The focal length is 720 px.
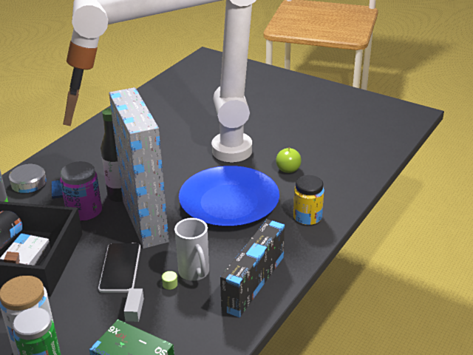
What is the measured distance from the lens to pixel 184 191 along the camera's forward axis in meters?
1.71

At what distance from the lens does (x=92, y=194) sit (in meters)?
1.62

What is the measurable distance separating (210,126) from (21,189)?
54.2 cm

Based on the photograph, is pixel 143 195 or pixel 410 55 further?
pixel 410 55

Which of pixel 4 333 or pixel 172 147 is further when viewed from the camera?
pixel 172 147

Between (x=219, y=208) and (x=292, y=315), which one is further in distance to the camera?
(x=292, y=315)

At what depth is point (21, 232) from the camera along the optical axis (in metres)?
1.62

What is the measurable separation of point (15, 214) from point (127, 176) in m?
0.27

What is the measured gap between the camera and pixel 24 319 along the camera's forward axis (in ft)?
3.91

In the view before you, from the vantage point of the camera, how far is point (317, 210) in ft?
5.26

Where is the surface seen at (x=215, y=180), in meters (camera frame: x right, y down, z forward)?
(-0.052, 0.008, 1.760)

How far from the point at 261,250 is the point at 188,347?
238 millimetres

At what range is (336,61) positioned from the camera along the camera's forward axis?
12.481 feet

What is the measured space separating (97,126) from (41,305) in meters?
0.84

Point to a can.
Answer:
(27, 178)

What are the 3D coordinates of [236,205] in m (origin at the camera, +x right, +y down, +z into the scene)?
(-0.001, 0.067, 1.685)

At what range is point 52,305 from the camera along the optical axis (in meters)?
1.43

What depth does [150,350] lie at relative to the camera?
1.25 m
